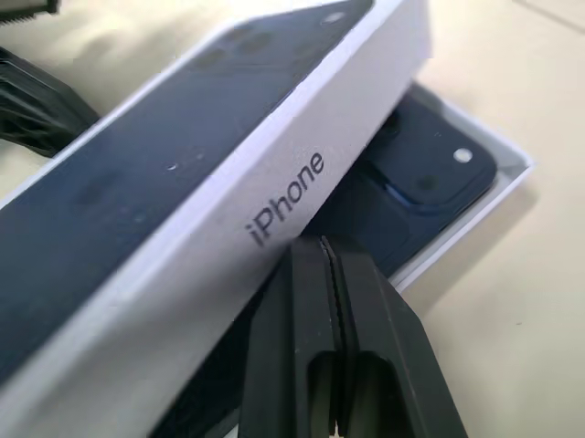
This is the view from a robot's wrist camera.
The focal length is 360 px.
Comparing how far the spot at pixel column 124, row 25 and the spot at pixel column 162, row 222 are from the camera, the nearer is the spot at pixel column 162, row 222.
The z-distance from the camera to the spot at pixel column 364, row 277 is 0.070 m.
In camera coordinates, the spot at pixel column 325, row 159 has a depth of 0.091 m.
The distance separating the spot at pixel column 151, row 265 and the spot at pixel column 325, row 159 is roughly 0.049 m.
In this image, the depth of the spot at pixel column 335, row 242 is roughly 0.084 m.
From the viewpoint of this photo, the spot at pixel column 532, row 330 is 0.117 m away.
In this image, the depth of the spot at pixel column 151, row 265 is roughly 0.065 m.
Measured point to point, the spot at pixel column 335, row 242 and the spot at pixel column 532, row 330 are 0.083 m apart.
